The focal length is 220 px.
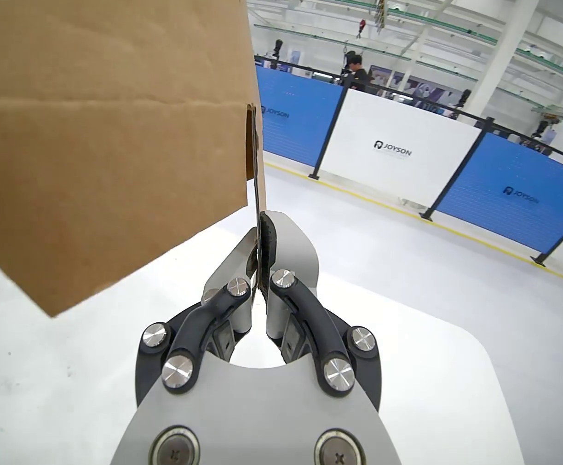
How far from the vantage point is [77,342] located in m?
0.257

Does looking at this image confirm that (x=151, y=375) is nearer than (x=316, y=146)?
Yes

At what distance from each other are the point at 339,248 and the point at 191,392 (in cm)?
177.5

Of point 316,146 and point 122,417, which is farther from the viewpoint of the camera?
point 316,146

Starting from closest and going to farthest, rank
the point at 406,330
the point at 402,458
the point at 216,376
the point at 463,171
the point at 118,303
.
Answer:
the point at 216,376 < the point at 402,458 < the point at 118,303 < the point at 406,330 < the point at 463,171

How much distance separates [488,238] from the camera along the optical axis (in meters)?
2.698

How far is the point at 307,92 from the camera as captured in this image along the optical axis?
243.3 centimetres

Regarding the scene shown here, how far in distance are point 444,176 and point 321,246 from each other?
1.823 metres

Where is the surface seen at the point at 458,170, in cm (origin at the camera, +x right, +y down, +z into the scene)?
(188.5, -65.6, 239.4)

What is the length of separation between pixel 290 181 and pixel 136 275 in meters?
2.321

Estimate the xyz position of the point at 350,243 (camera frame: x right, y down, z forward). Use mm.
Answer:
(533, 108, 1875)

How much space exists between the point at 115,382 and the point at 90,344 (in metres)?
0.065

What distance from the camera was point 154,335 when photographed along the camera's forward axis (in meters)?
0.069

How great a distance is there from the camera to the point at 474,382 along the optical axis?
0.362 m

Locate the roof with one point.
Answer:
(446, 18)

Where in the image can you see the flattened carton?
(113, 137)

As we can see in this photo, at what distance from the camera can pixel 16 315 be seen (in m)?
0.254

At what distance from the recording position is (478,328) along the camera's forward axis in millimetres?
1477

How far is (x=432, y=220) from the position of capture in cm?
274.2
